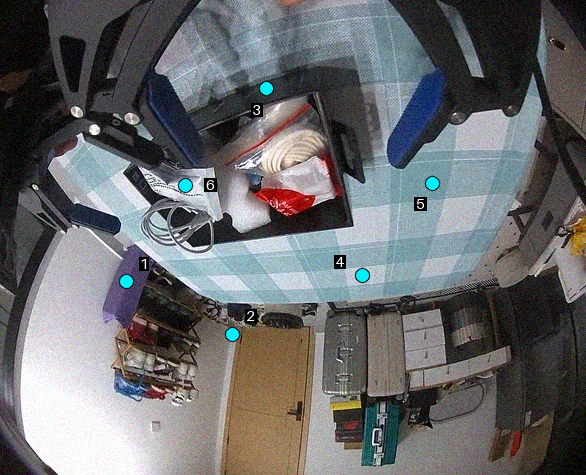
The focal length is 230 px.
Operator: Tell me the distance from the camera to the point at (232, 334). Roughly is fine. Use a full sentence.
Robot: The distance between the lens and the point at (232, 334) is 247 cm.
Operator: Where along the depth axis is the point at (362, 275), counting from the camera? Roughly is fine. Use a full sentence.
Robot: From the look of it, the point at (362, 275) is 41 cm from the camera.
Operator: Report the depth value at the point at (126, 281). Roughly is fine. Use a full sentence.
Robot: From where the picture was taken, the point at (126, 281) is about 109 cm away.
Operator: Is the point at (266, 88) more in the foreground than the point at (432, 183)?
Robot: yes
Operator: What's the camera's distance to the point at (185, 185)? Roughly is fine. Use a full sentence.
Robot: The point at (185, 185) appears at a camera distance of 14 cm.
